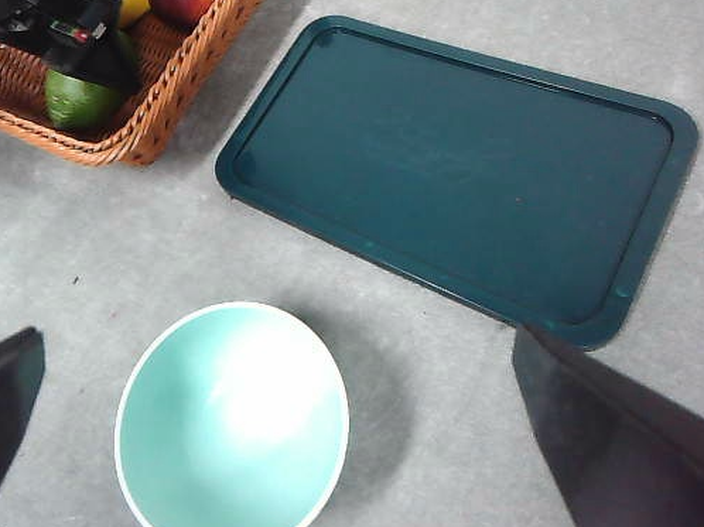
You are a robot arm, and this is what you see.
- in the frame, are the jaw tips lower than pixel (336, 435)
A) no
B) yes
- A) no
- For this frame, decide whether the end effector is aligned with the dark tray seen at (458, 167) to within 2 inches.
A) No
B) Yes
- A) No
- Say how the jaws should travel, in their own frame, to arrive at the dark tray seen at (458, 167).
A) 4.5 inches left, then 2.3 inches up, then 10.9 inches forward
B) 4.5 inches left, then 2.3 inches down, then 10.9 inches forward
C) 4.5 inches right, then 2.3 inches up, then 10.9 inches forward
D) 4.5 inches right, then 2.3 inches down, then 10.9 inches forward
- D) 4.5 inches right, then 2.3 inches down, then 10.9 inches forward
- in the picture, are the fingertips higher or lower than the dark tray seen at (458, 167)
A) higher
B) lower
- B) lower
